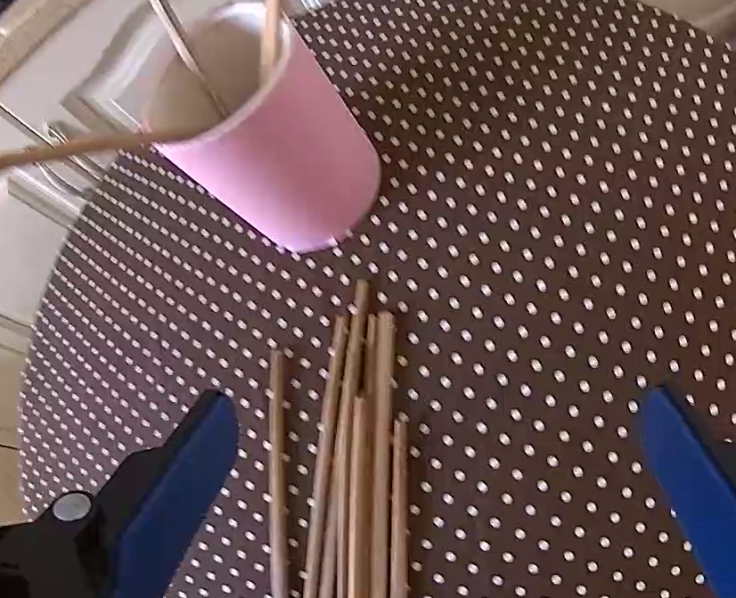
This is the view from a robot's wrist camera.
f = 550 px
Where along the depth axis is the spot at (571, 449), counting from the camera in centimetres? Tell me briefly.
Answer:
Close to 22.1cm.
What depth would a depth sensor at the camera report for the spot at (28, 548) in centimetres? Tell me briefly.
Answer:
The depth is 6.5cm.
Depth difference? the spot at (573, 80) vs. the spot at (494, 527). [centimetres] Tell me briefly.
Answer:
4.9cm, approximately.
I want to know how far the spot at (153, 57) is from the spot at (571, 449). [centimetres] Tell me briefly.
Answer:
~55.4cm
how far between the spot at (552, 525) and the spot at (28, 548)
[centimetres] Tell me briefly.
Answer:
Straight line: 20.7cm.
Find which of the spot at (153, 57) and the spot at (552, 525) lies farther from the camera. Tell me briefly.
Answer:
Farther: the spot at (153, 57)
